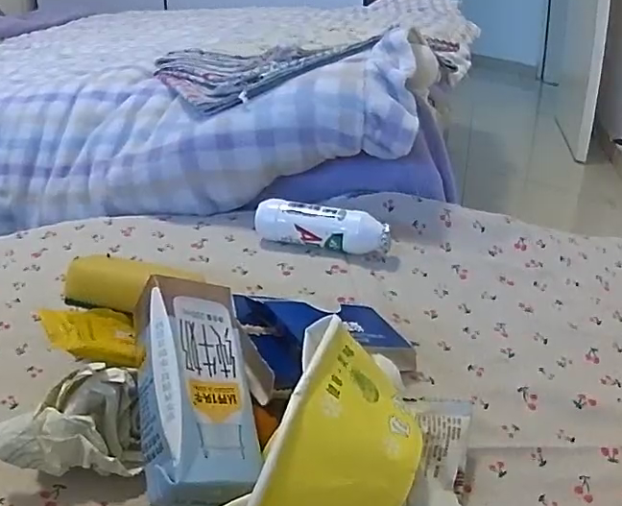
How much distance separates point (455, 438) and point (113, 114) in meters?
0.512

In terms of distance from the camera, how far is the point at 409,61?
1.794 feet

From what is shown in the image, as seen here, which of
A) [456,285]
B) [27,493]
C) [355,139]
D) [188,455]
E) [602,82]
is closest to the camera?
[188,455]

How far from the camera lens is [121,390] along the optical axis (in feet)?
0.941

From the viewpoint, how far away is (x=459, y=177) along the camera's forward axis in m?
1.753

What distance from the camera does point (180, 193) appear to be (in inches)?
21.99

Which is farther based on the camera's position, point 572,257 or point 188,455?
point 572,257

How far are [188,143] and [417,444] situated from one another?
373 mm

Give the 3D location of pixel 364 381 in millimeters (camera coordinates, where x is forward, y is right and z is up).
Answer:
(272, 25, -59)

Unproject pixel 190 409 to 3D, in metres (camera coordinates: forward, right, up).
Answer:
(0.261, -0.055, -0.071)

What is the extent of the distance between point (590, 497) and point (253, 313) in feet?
0.752

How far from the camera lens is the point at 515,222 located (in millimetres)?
579

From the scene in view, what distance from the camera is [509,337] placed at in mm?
425

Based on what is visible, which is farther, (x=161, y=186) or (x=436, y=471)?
(x=161, y=186)

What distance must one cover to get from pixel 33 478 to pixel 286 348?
160mm

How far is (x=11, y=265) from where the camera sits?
50.0 cm

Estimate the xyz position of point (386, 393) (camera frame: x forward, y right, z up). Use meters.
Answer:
(0.280, 0.037, -0.066)

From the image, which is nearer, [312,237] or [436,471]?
[436,471]

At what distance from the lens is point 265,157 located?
0.532 metres

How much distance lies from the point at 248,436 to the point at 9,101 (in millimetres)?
620

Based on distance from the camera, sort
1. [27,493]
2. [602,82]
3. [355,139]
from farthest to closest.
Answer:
[602,82], [355,139], [27,493]

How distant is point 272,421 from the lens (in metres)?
0.288

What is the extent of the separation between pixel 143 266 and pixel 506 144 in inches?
78.81
